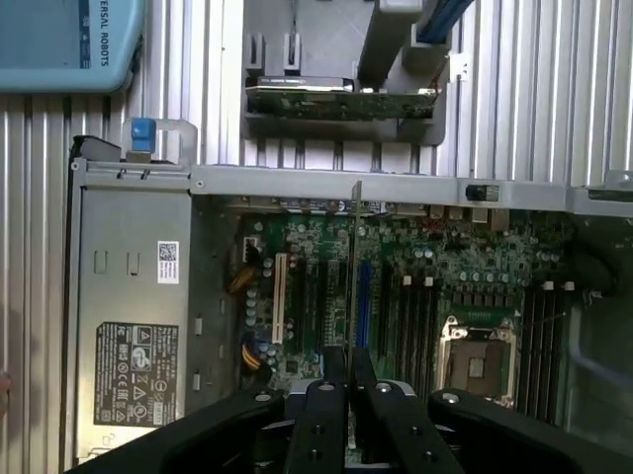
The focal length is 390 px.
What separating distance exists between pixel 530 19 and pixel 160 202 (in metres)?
0.41

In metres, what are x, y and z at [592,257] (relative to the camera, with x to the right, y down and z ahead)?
(0.257, 0.015, 0.356)

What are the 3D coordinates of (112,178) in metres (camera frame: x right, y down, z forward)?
(-0.120, -0.037, 0.228)

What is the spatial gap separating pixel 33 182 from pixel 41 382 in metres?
0.21

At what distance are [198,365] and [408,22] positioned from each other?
0.28m

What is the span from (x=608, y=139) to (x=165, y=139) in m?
0.45

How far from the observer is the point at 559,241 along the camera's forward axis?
380 millimetres

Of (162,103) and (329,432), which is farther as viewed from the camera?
(162,103)

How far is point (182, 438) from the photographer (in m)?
0.08

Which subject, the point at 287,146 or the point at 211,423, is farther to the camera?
the point at 287,146

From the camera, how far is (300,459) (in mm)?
74

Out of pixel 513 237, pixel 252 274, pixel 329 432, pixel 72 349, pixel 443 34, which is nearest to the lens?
pixel 329 432

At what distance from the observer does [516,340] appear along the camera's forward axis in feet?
1.26

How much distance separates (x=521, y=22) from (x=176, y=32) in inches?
13.84

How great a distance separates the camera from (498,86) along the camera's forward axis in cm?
39.4

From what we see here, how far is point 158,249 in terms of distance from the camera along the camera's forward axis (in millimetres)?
233

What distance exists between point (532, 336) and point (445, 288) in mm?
100

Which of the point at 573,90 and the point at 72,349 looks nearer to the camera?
the point at 72,349

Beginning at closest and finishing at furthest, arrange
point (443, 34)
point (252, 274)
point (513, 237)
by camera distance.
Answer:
point (252, 274)
point (443, 34)
point (513, 237)

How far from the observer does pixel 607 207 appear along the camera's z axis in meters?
0.25

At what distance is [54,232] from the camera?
39.6 cm

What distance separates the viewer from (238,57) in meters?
0.39

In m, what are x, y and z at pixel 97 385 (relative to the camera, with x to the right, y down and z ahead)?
(-0.133, 0.088, 0.234)
